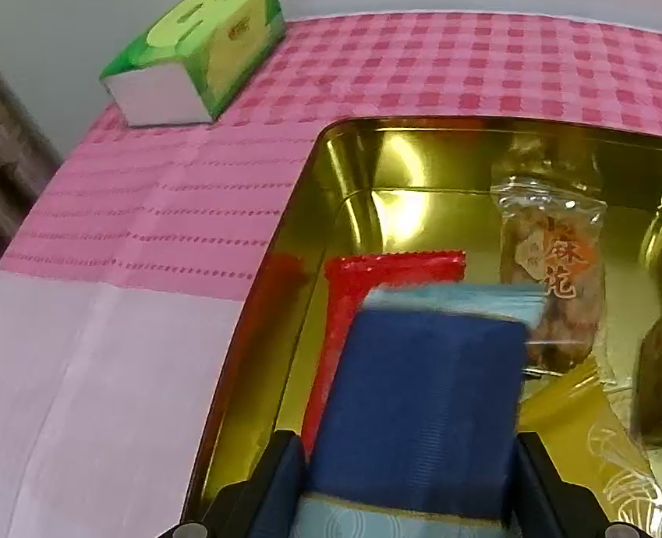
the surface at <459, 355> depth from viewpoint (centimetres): 11.6
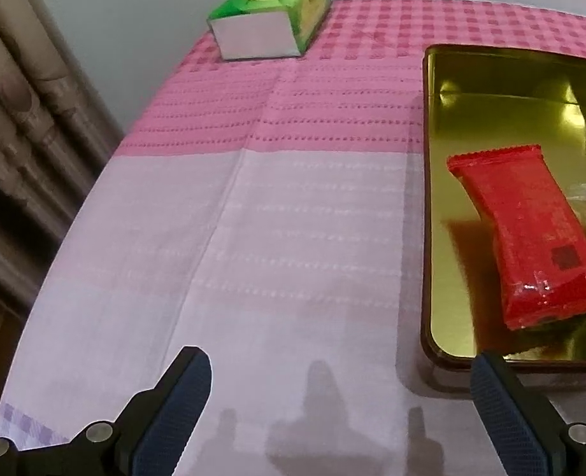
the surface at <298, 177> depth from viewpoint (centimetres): 27.4
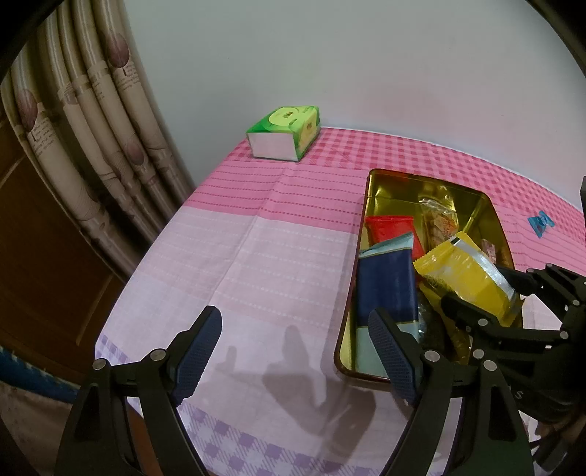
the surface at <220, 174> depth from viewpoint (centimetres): 38.1
